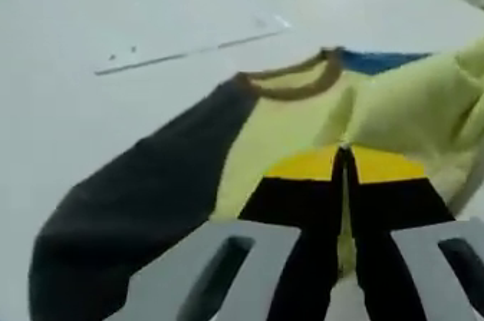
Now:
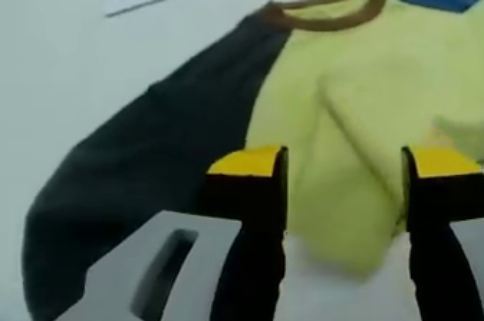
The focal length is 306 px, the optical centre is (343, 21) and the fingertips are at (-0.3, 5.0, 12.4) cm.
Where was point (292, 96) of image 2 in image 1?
[258, 155]
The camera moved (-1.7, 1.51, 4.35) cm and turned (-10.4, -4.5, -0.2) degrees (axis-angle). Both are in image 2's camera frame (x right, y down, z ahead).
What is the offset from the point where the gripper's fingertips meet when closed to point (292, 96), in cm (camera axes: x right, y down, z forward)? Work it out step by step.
Match in image 1: (258, 155)
Lens distortion: too large to triangulate
Estimated depth: about 21.5 cm
Right of the camera: about -3.7 cm
Down from the camera: about 5.5 cm
From the fingertips = (right, down, depth) - fingertips = (-3.7, 5.5, 21.5) - (-0.3, 5.0, 12.4) = (-3.4, 0.5, 9.1) cm
If I closed now, would that point be between the fingertips? no
